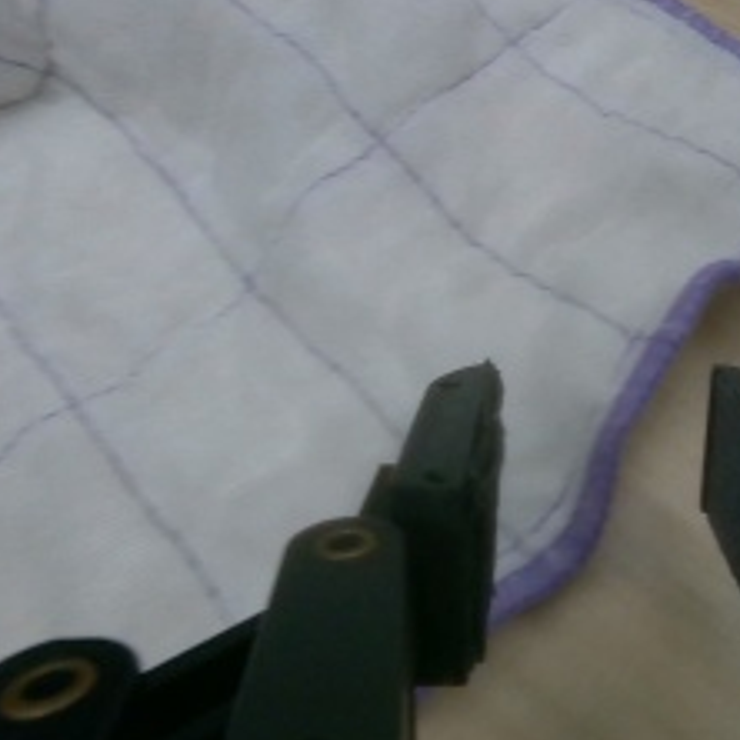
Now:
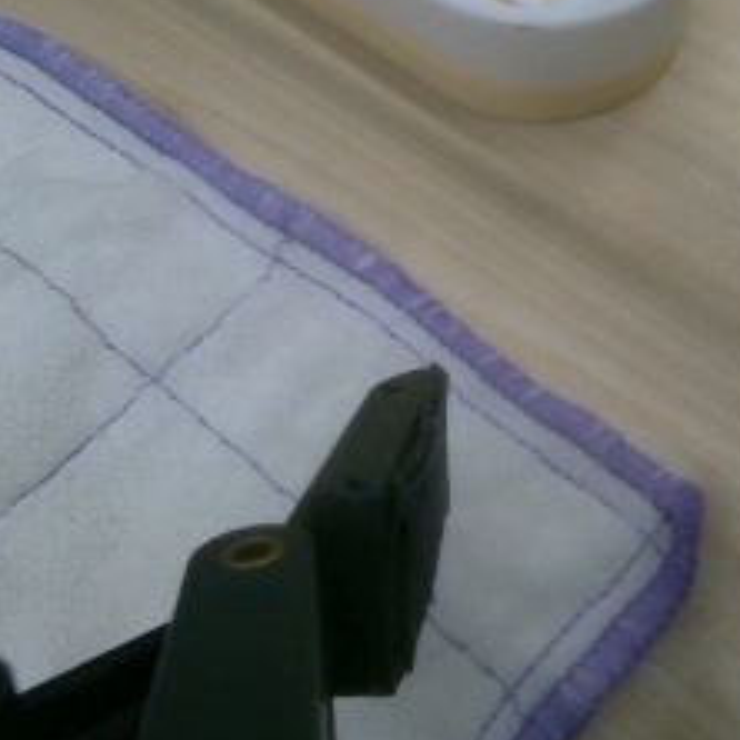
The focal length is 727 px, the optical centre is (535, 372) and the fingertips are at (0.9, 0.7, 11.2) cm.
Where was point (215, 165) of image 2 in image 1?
out of view
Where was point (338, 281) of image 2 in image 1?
[633, 1]
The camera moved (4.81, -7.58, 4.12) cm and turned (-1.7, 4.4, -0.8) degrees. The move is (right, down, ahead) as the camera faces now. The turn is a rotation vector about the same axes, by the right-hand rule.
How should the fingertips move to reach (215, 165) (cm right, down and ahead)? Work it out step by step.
In image 1: out of view, so can't triangulate
Estimated depth ≈ 14.9 cm
Right of the camera = (x - centre x) * depth / focal length = (215 - 535) * 14.9 / 727 = -6.6 cm
Down from the camera = (y - centre y) * depth / focal length = (165 - 372) * 14.9 / 727 = -4.2 cm
Offset = (right, down, depth) - fingertips = (-6.6, -4.2, 14.9) - (0.9, 0.7, 11.2) = (-7.5, -4.9, 3.7) cm
Between the fingers? no
